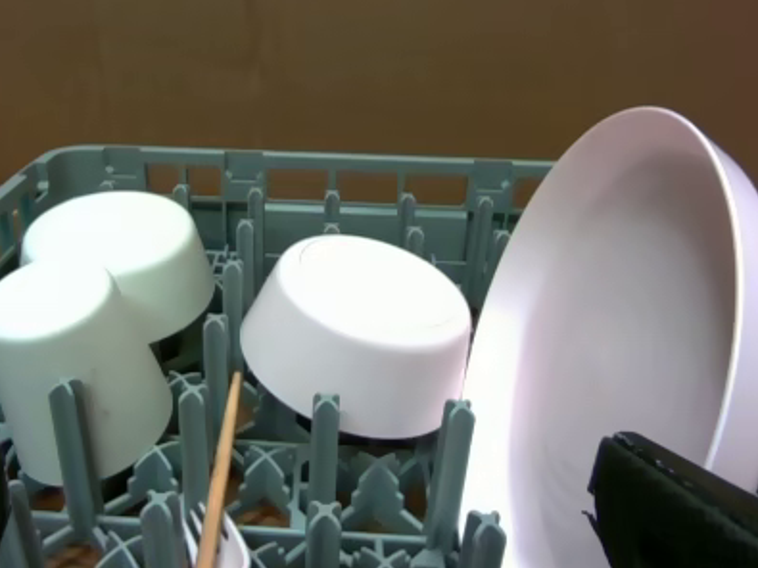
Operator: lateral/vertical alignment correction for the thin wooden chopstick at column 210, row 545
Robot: Left: 1.4 inches, down: 5.3 inches.
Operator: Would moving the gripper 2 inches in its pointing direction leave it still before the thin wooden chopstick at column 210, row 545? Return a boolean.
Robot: True
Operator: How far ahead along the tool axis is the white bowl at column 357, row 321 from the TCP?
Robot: 6.4 inches.
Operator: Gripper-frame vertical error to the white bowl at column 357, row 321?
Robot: Down: 3.1 inches.
